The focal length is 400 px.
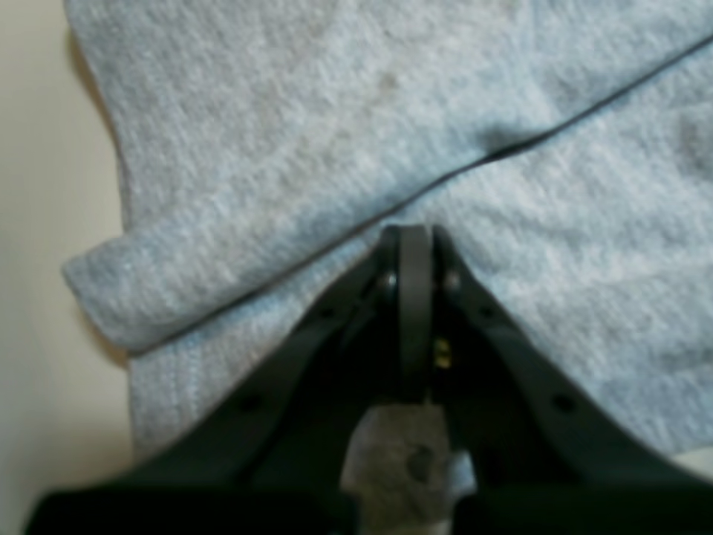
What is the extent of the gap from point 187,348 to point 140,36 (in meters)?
0.11

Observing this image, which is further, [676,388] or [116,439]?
[116,439]

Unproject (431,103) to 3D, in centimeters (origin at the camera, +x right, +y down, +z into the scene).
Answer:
(2.2, -4.8, 11.6)

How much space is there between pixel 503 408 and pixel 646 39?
11.1 cm

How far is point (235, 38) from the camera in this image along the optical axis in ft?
0.47

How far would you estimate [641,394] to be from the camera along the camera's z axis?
9.7cm

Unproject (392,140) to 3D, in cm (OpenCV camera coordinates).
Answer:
(1.1, -3.7, 11.6)

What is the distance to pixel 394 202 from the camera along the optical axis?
12.1 centimetres

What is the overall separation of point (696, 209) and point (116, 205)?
18.0cm

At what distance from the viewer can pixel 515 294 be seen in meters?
0.11

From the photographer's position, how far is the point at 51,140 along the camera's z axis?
0.523 ft

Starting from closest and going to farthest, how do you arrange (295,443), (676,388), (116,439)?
(295,443)
(676,388)
(116,439)

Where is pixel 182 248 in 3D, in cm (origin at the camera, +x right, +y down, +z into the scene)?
(-5.0, -0.5, 12.7)

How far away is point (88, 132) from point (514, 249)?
5.94 inches

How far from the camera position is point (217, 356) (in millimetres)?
131

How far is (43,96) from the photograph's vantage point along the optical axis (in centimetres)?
16.4

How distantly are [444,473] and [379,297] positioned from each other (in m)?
0.05

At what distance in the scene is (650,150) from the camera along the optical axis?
0.10 meters

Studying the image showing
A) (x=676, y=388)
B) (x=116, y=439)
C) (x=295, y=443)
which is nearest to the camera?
(x=295, y=443)

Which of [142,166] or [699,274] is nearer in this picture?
[699,274]

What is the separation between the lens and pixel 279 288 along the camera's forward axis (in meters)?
0.13

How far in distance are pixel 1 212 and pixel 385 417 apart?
0.16m
